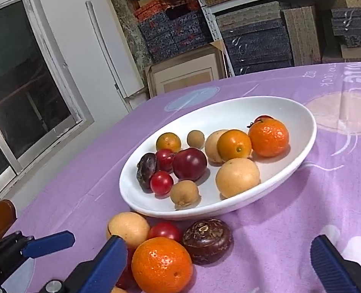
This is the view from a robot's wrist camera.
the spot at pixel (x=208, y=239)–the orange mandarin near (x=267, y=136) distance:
5.0 inches.
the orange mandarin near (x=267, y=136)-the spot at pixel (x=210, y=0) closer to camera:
The orange mandarin near (x=267, y=136).
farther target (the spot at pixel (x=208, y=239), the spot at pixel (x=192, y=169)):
The spot at pixel (x=192, y=169).
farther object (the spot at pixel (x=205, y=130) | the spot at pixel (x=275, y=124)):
The spot at pixel (x=205, y=130).
